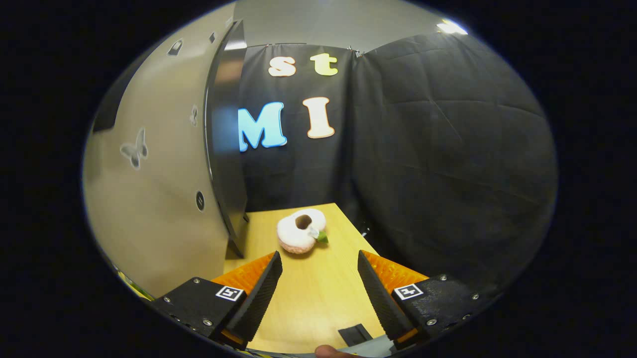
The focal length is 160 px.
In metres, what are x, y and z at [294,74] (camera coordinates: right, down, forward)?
(-0.170, -0.838, 0.846)

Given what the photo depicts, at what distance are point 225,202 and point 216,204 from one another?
0.02 m

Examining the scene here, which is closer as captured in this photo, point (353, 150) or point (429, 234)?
point (429, 234)

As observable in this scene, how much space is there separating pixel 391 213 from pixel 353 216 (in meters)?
0.33

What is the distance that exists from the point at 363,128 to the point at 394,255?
2.856ft

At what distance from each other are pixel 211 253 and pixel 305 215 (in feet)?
0.99

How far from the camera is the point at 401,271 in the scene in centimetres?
9.3

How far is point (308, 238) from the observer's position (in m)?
0.44

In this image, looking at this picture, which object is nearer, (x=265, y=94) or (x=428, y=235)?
(x=428, y=235)

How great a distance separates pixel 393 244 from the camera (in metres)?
0.76

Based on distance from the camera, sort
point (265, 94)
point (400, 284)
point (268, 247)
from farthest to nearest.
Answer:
point (265, 94), point (268, 247), point (400, 284)

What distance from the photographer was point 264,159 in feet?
2.81

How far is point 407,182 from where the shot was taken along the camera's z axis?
675mm

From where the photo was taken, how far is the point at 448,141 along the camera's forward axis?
470 mm

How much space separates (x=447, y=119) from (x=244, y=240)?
0.97 m

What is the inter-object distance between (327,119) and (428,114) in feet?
2.02

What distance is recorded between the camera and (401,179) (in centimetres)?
70.7

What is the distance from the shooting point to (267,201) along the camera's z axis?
91.1cm

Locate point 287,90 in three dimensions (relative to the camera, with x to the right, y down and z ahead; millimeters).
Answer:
(-204, -668, 849)

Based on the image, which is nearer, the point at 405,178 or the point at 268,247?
the point at 268,247

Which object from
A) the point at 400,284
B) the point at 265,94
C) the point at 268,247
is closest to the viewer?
the point at 400,284

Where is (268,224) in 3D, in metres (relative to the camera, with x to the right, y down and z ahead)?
(-0.208, 0.196, 0.610)

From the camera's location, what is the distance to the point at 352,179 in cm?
102.9
